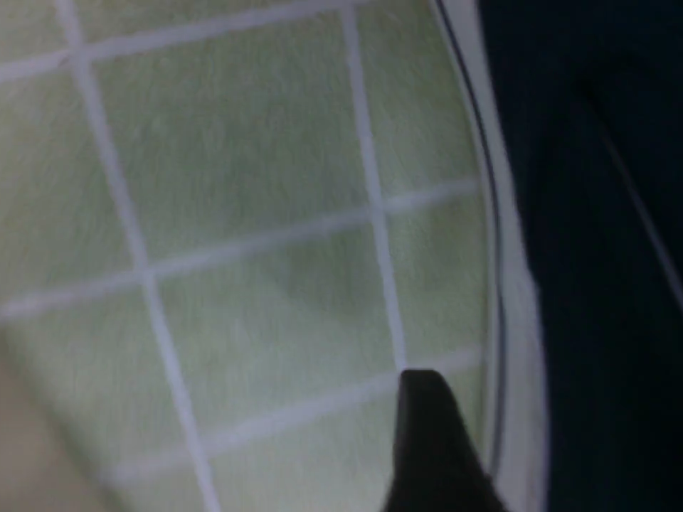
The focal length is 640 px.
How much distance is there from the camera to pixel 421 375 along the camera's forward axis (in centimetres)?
11.1

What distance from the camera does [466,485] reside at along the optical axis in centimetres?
8.6

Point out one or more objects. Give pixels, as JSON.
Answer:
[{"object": "white sole", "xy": [517, 320]}]

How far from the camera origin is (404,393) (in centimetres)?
11.0

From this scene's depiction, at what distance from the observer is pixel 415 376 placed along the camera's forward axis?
0.11m
